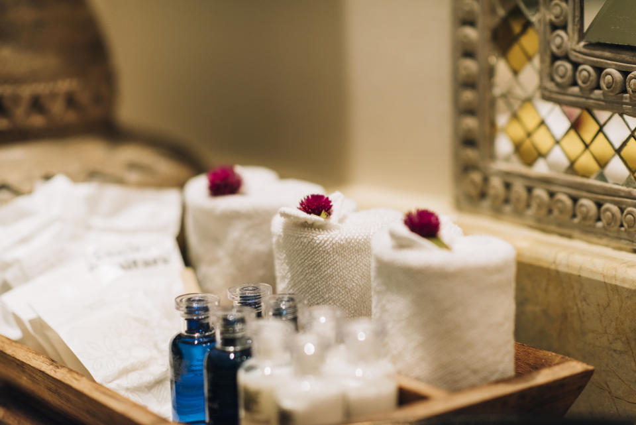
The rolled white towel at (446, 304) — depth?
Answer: 63.4 cm
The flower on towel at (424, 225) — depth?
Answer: 65.8 cm
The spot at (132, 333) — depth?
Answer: 78.3 cm
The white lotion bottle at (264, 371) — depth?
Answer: 62.3 cm
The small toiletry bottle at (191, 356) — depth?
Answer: 69.6 cm
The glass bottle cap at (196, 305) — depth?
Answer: 69.3 cm
